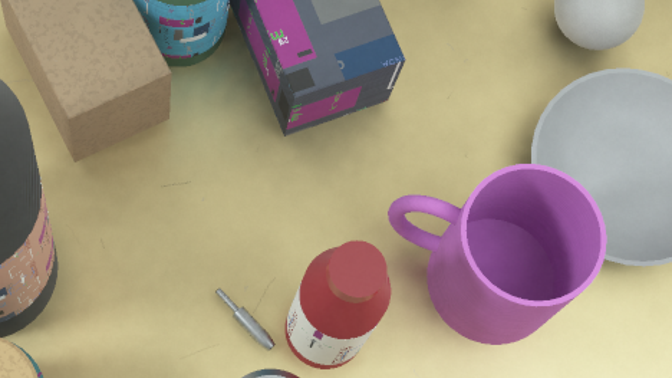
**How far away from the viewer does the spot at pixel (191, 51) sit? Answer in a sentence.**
Relative to the camera, the spot at pixel (191, 51) sits at a depth of 941 mm.

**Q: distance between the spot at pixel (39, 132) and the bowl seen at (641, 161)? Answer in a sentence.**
The spot at pixel (39, 132) and the bowl seen at (641, 161) are 381 mm apart.

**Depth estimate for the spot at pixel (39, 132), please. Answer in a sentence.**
Judging by eye, the spot at pixel (39, 132) is 940 mm from the camera.

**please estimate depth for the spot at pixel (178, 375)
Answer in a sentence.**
Along the camera's viewing axis, the spot at pixel (178, 375) is 906 mm out.

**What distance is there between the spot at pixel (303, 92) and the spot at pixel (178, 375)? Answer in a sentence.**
The real-world distance between the spot at pixel (303, 92) and the spot at pixel (178, 375) is approximately 184 mm.

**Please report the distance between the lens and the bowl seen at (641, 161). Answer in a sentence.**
The bowl seen at (641, 161) lies at roughly 978 mm from the camera.

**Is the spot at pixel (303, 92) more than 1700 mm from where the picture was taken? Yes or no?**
no

